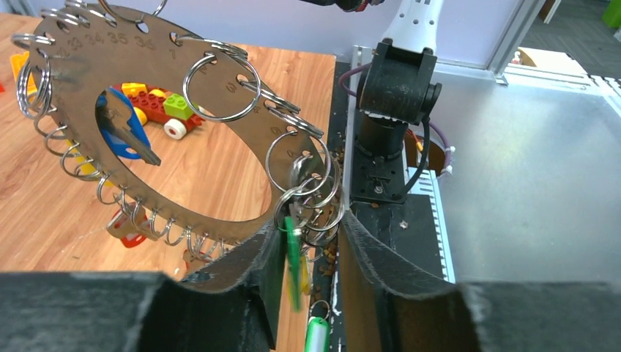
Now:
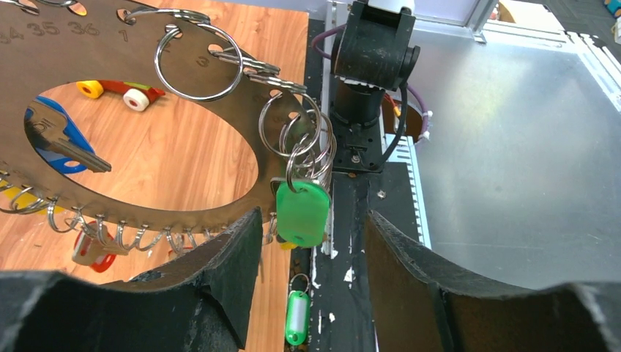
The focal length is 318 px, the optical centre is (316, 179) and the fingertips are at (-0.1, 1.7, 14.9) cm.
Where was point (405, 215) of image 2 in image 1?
[428, 247]
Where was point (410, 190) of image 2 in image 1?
[433, 222]
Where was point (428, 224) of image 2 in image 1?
[451, 257]
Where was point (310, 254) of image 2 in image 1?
[331, 281]
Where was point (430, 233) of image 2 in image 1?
[454, 266]
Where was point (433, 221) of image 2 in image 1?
[457, 254]
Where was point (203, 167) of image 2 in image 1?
[231, 192]
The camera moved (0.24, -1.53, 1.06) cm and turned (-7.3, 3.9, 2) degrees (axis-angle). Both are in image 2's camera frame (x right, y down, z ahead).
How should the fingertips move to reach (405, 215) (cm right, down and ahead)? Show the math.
In image 1: (428, 247)
Lens distortion: small
Without the rotation = (428, 247) rotated by (7.3, -3.9, -2) degrees = (404, 201)
Parallax in y = 201 - 215 = -14 px
Pixels from centre = 201 - 179 = 22 px
Depth = (focal length * move down - pixels from centre * move ahead) / parallax = (318 * (-1.53) - 22 * 1.06) / (-14) = (-486.54 - 23.32) / (-14) = -509.86 / (-14) = 36.4 cm
Right of the camera = (x - centre x) * depth / focal length = (405 - 316) * 36.4 / 318 = 10.2 cm
Down from the camera = (y - centre y) * depth / focal length = (215 - 179) * 36.4 / 318 = 4.1 cm
Offset = (right, down, depth) - fingertips = (10.2, 4.1, 36.4) - (-0.1, 1.7, 14.9) = (10.3, 2.4, 21.5) cm
Would the fingertips close on that exact spot? no
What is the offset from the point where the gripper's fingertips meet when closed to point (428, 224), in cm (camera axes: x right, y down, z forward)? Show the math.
In image 1: (451, 257)
Lens distortion: small
Without the rotation = (451, 257) rotated by (7.3, -3.9, -2) degrees = (425, 210)
Parallax in y = 210 - 224 = -14 px
Pixels from centre = 210 - 179 = 31 px
Depth = (focal length * move down - pixels from centre * move ahead) / parallax = (318 * (-1.53) - 31 * 1.06) / (-14) = (-486.54 - 32.86) / (-14) = -519.4 / (-14) = 37.1 cm
Right of the camera ≈ 13.1 cm
Down from the camera ≈ 5.4 cm
Offset = (right, down, depth) - fingertips = (13.1, 5.4, 37.1) - (-0.1, 1.7, 14.9) = (13.2, 3.7, 22.2) cm
Would the fingertips close on that exact spot? no
